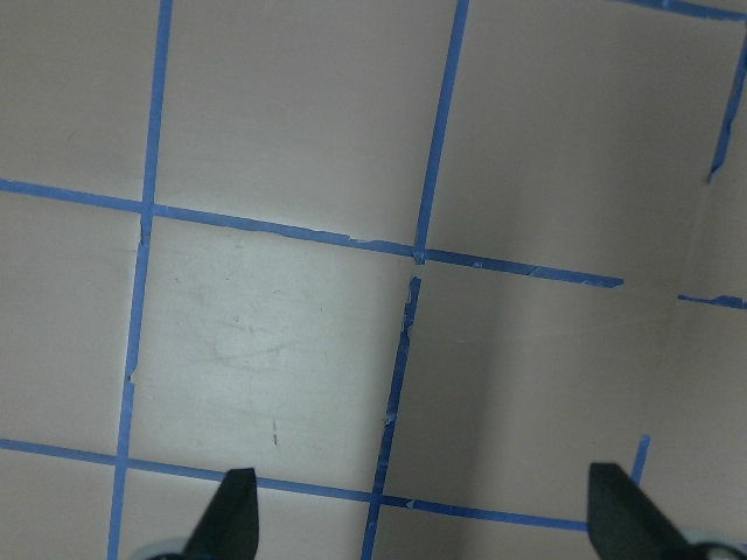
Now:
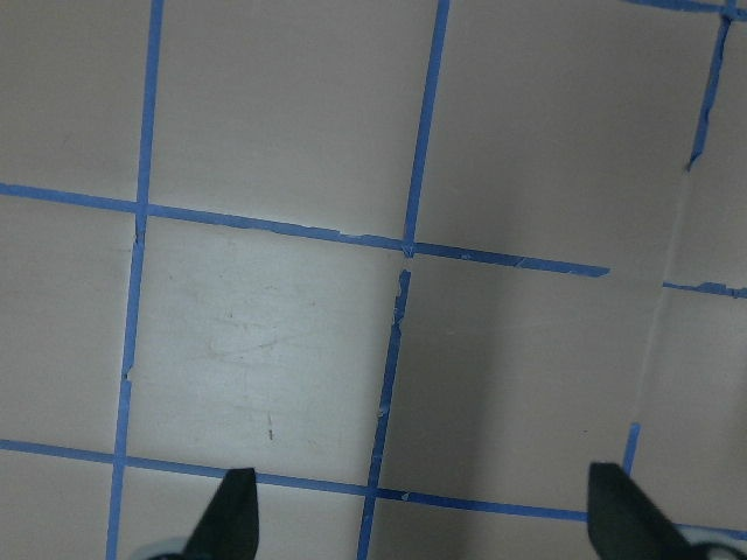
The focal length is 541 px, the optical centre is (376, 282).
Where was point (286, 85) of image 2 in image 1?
[298, 85]
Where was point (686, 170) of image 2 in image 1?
[706, 182]
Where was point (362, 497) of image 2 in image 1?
[366, 504]
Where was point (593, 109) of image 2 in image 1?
[613, 116]
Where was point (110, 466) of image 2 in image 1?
[112, 467]
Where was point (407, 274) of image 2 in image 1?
[418, 281]
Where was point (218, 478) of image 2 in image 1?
[220, 481]
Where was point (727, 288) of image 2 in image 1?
[743, 302]
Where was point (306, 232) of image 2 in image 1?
[315, 236]
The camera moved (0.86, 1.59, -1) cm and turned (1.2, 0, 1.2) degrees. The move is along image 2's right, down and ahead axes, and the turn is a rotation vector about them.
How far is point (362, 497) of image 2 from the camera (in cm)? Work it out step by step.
Same point in image 1: (366, 504)
Lens distortion: small
Without the rotation = (366, 504) rotated by (-1.2, 0, -1.2) degrees = (371, 518)
Parallax in y = 518 - 497 = 21 px
Pixels from centre = 518 - 282 = 236 px
Depth = (focal length * move down - pixels from centre * move ahead) / parallax = (541 * 1.59 - 236 * (-1)) / 21 = (860.19 - (-236)) / 21 = 1096.19 / 21 = 52.2 cm
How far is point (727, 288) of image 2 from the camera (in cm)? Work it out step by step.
Same point in image 1: (743, 302)
Lens distortion: small
Without the rotation = (743, 302) rotated by (-1.2, 0, -1.2) degrees = (744, 306)
Parallax in y = 306 - 288 = 18 px
Pixels from centre = 306 - 282 = 24 px
Depth = (focal length * move down - pixels from centre * move ahead) / parallax = (541 * 1.59 - 24 * (-1)) / 18 = (860.19 - (-24)) / 18 = 884.19 / 18 = 49.1 cm
